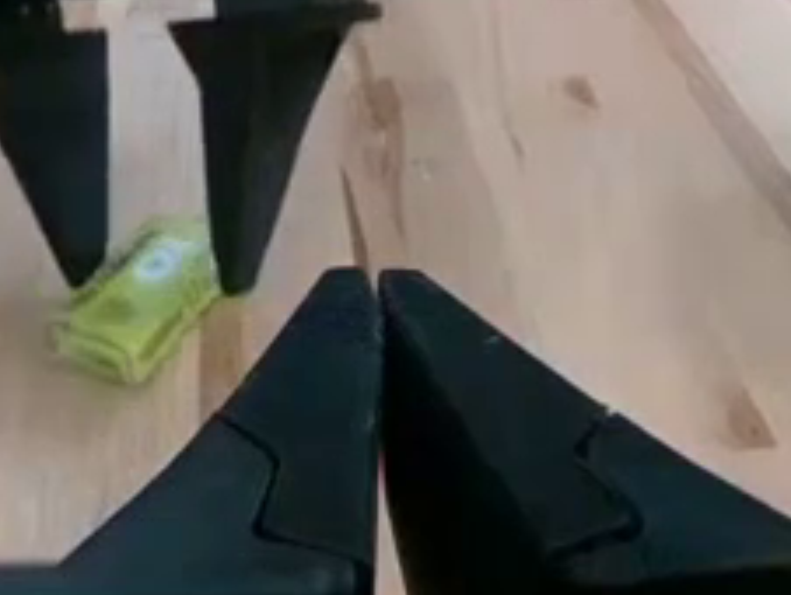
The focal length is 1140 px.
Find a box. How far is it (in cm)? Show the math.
Location: (138, 309)
Edges: (105, 265), (183, 336)
Size in pixels = √((183 − 105)² + (336 − 265)²) = 105 px
Actual size ≈ 2.8 cm
Depth = focal length × actual size ÷ size in pixels = 1140 × 2.8 ÷ 105 = 30.4 cm
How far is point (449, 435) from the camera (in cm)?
7.9
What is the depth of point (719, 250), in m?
0.31
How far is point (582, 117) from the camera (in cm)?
36.7
